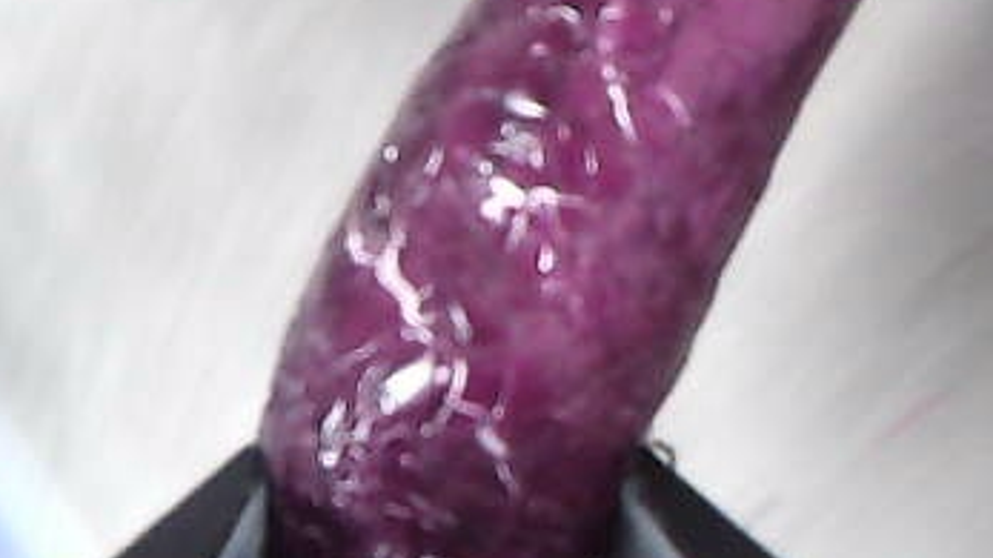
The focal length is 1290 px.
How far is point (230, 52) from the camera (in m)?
0.280
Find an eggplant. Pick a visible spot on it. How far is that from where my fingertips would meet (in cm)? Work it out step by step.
Where the fingertips would meet: pixel (444, 476), depth ≈ 13.4 cm
Eggplant: pixel (653, 147), depth ≈ 10.7 cm
Forward = object depth - fingertip depth = 10.7 - 13.4 = -2.7 cm
Right of the fingertips ≈ 1.7 cm
Down from the fingertips ≈ -3.3 cm
Distance = sqrt(forward^2 + right^2 + down^2) = sqrt((-2.7)^2 + 1.7^2 + (-3.3)^2) = 4.6 cm
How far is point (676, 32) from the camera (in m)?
0.108
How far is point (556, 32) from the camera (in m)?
0.110
